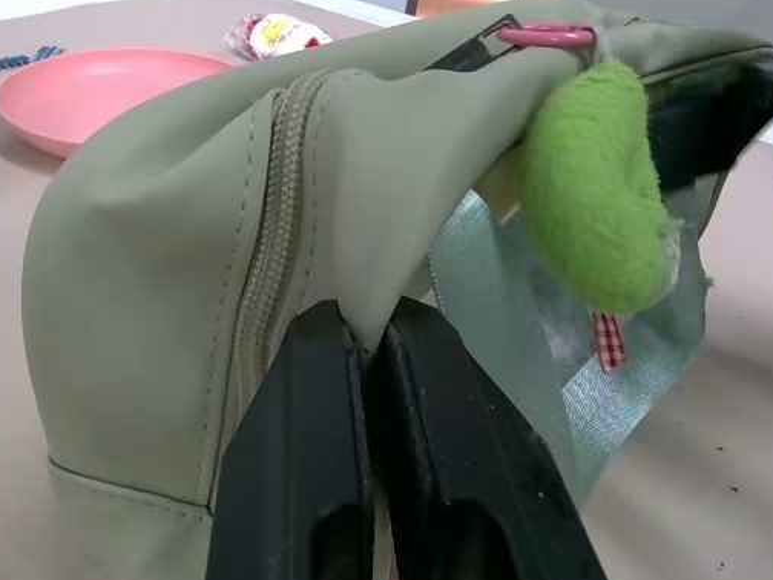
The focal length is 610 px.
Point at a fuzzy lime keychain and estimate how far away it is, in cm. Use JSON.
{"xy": [600, 226], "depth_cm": 9.7}
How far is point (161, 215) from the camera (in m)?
0.11
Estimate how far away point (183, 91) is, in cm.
13.3
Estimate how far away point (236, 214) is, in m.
0.11
